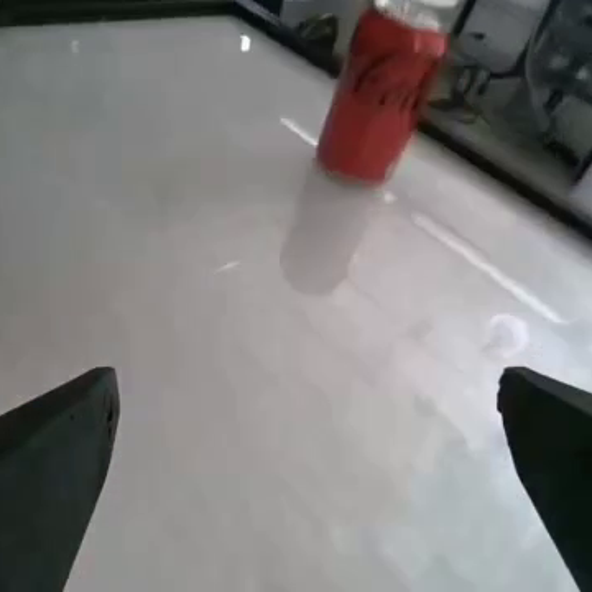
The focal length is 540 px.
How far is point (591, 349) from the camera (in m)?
0.356
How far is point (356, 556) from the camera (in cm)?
22.2
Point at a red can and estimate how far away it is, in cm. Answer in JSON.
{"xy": [397, 50], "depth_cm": 33.9}
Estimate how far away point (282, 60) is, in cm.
58.4
